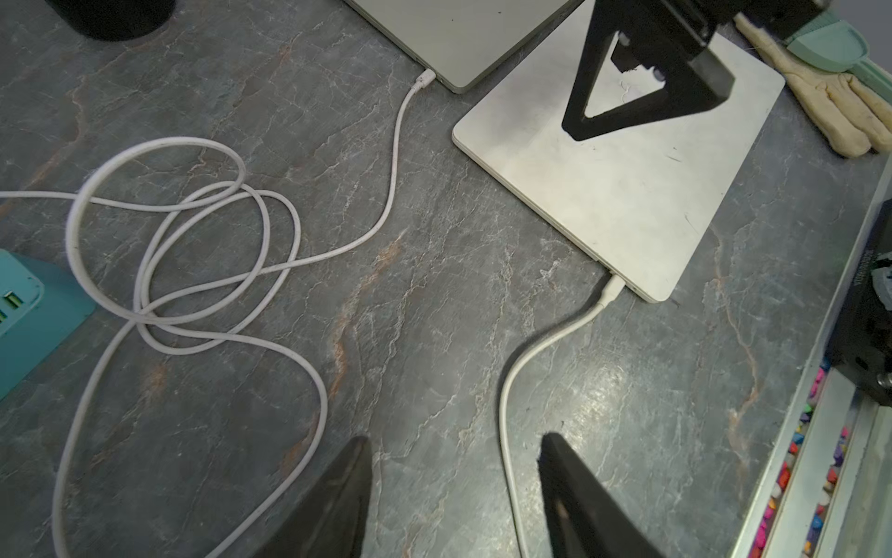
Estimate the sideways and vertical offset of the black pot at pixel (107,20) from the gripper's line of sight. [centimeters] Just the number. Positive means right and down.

-28.3, -14.7

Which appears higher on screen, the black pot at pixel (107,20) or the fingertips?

The black pot at pixel (107,20)

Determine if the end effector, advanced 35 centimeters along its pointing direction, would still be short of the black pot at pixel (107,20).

No

